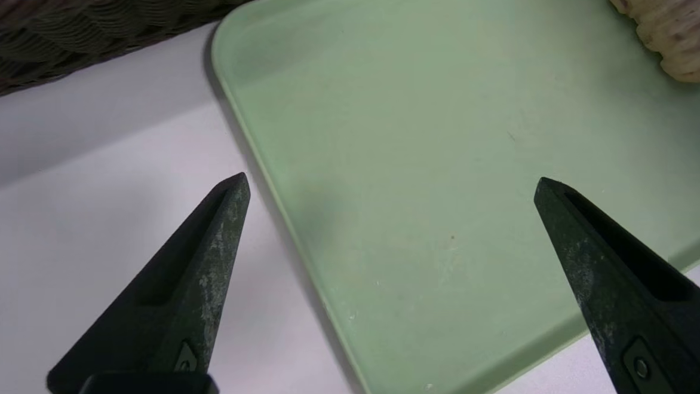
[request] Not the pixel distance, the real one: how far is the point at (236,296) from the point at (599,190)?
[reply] 244 mm
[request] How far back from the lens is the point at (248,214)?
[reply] 230 mm
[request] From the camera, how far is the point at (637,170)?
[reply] 261 mm
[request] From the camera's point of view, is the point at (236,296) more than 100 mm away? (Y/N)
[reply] Y
